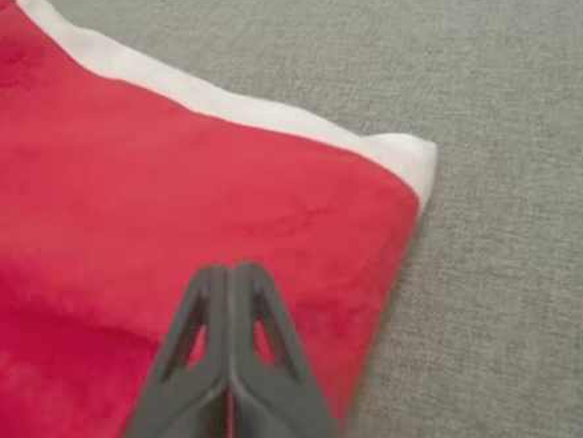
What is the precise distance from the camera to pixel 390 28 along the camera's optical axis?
0.274 meters

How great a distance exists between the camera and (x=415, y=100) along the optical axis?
23.2 centimetres

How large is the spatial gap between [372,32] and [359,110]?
57 millimetres

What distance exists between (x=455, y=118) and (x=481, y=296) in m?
0.075

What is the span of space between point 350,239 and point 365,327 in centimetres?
2.4

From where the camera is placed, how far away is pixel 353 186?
0.584ft

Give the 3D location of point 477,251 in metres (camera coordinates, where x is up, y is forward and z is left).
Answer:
(-0.009, 0.180, -0.051)

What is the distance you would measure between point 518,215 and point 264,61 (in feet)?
0.420

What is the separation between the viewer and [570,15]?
262 millimetres

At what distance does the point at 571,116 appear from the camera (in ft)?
0.702

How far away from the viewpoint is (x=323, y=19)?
29.1cm

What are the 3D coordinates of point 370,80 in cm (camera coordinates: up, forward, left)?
(5.1, 24.7, -2.9)

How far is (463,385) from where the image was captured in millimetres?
153

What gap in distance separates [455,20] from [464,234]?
0.121 meters

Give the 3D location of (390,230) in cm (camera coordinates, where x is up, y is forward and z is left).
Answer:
(-0.3, 17.5, -2.6)

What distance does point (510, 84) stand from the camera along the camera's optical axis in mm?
231

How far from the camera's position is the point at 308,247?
165mm

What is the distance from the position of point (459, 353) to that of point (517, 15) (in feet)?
0.535
